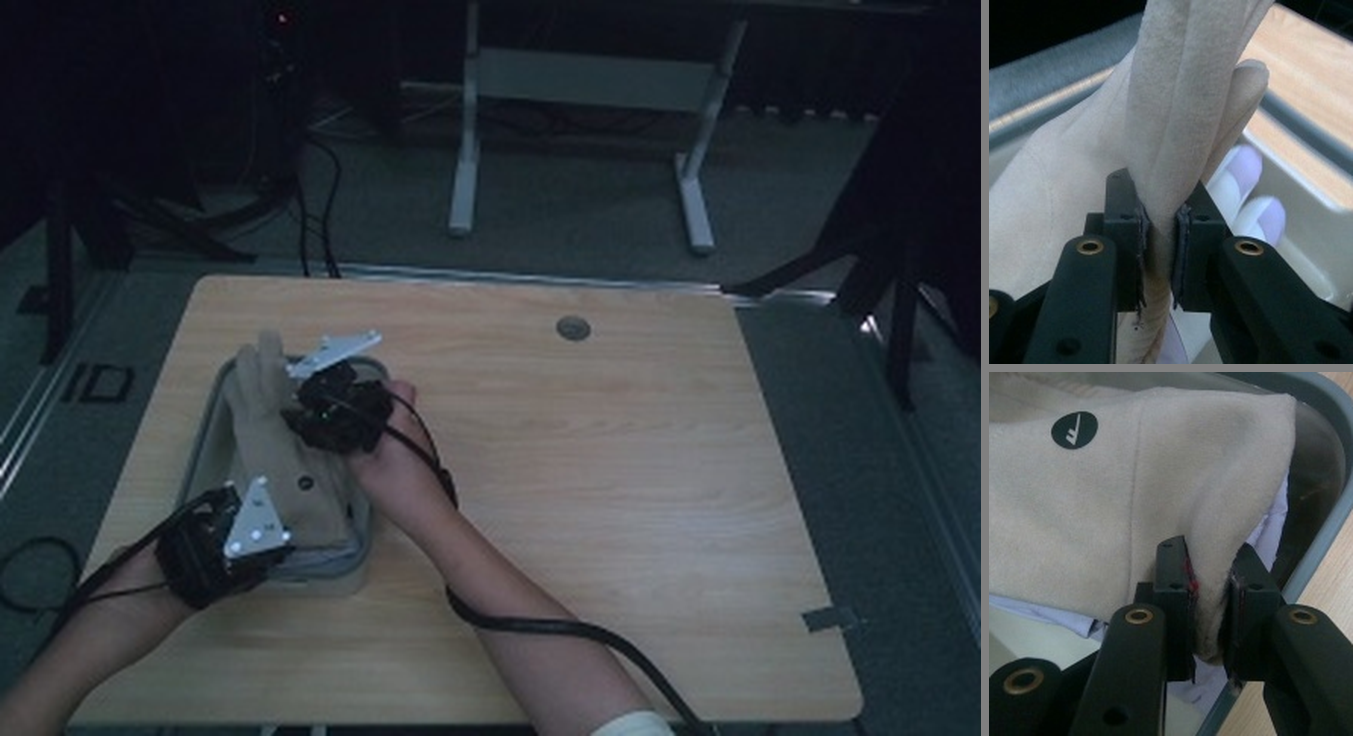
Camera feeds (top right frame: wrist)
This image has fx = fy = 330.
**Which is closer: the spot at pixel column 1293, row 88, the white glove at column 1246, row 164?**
white glove at column 1246, row 164

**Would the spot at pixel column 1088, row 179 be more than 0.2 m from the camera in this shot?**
no

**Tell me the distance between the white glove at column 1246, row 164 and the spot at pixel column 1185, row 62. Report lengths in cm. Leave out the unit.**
13.7

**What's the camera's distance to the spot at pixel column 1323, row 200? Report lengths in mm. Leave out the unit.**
199

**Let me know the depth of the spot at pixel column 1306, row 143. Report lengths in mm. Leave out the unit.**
195

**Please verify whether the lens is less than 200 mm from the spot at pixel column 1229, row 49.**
yes

